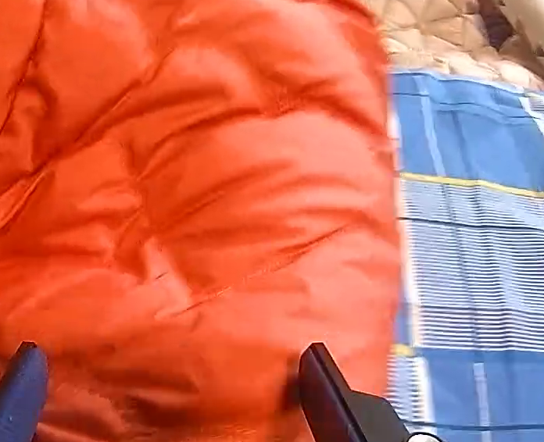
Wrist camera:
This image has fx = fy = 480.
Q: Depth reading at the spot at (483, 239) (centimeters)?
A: 34.4 cm
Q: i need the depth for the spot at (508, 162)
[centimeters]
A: 40.4 cm
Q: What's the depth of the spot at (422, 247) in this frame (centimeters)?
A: 33.9 cm
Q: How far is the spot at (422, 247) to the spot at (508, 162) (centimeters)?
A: 14.4 cm
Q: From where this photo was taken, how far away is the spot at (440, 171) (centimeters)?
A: 39.3 cm
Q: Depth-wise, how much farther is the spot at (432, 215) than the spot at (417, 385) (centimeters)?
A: 9.6 cm
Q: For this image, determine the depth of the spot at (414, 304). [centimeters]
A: 30.6 cm
